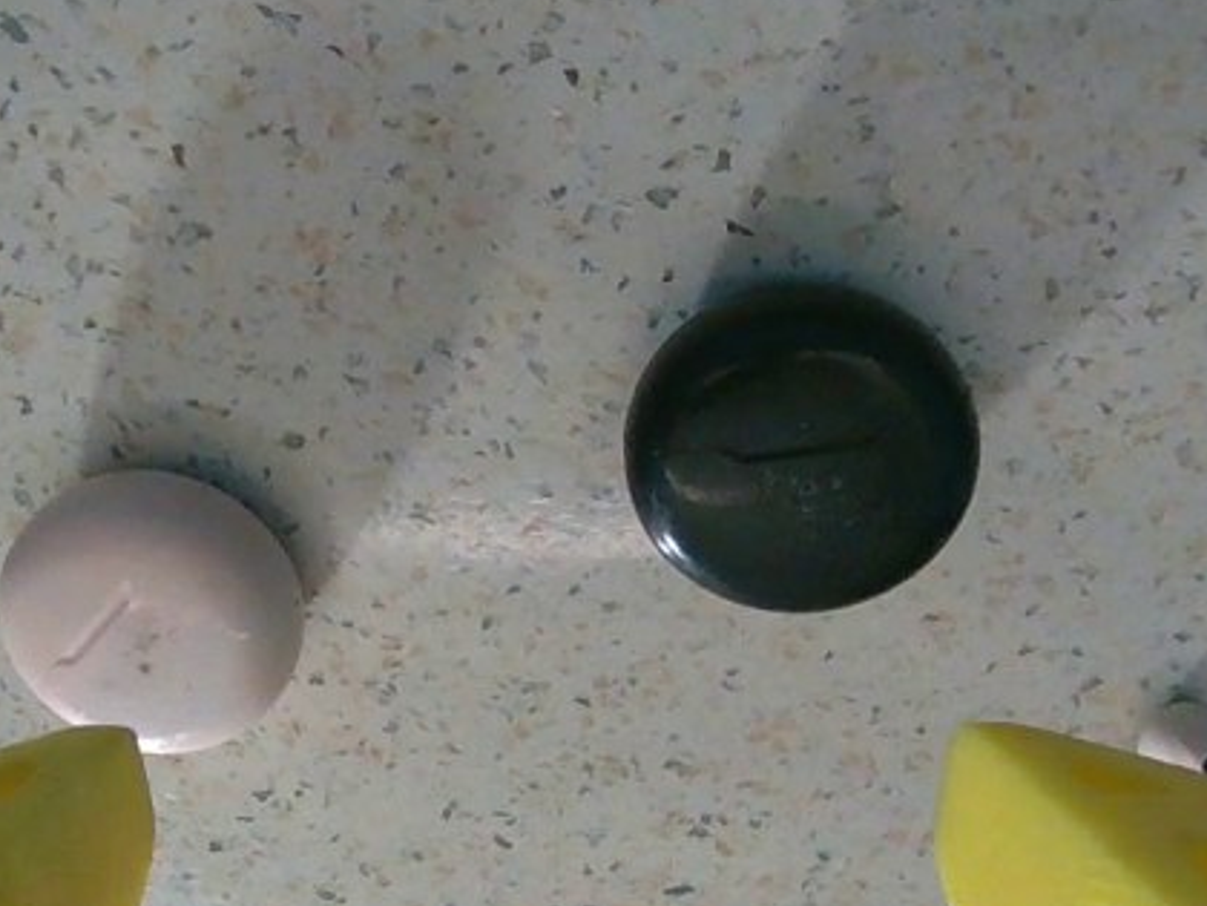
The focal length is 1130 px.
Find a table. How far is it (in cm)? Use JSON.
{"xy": [751, 7], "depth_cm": 15.1}
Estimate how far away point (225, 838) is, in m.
0.216
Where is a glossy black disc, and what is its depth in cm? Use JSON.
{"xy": [803, 447], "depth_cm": 15.3}
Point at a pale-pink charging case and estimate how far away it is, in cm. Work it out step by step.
Location: (150, 608)
Opposite edges: (6, 554), (295, 661)
Span in the image = √((295 - 6)² + (661 - 554)²) = 308 px
Actual span ≈ 4.9 cm
Depth = focal length × actual span / span in the image = 1130 × 4.9 / 308 = 18.0 cm
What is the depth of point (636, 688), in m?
0.192
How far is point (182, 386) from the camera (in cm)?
18.2
